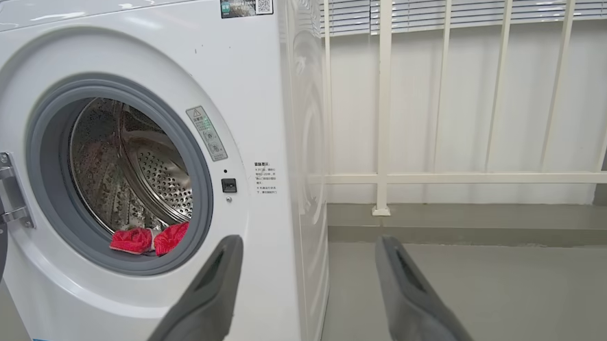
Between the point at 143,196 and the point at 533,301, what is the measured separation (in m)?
1.158

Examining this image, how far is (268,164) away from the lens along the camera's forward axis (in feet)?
1.563

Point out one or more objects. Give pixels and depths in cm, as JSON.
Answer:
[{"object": "white railing", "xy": [477, 177], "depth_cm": 136.6}]

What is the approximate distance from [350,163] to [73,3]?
1.223 meters

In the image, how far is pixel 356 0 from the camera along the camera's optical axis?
1402 millimetres

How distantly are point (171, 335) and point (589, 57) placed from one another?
1716 millimetres

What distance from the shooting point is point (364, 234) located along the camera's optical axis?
1342mm

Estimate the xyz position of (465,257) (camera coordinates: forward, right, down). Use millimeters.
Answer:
(1189, 584, 312)

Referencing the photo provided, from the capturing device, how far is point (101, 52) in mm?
497

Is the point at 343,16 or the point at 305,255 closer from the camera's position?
the point at 305,255

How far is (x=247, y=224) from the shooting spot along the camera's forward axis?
1.665ft

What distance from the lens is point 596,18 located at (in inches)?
47.27

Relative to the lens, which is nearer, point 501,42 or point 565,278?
point 565,278

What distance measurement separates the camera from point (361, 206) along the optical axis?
1.553 metres

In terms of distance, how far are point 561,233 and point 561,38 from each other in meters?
0.681

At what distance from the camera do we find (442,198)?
5.106 ft

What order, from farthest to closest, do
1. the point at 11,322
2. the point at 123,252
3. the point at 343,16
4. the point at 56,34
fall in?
the point at 343,16 → the point at 11,322 → the point at 123,252 → the point at 56,34

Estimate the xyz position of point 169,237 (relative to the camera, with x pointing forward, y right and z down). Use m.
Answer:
(0.633, -0.260, 0.130)
